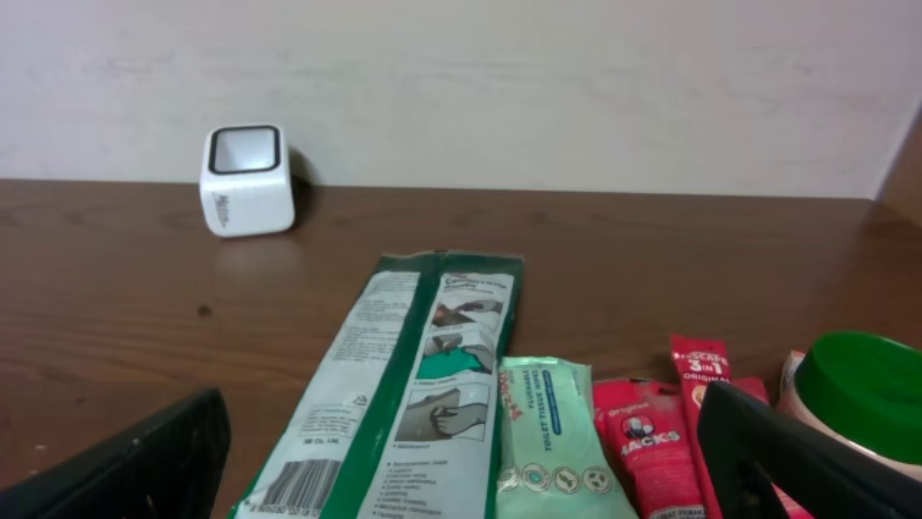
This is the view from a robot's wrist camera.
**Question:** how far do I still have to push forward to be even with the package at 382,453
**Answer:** roughly 11.3 centimeters

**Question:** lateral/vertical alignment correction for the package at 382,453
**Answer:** left 4.1 centimeters, down 12.9 centimeters

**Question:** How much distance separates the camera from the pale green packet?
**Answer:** roughly 23.0 centimeters

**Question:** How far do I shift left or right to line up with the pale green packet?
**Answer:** right 5.0 centimeters

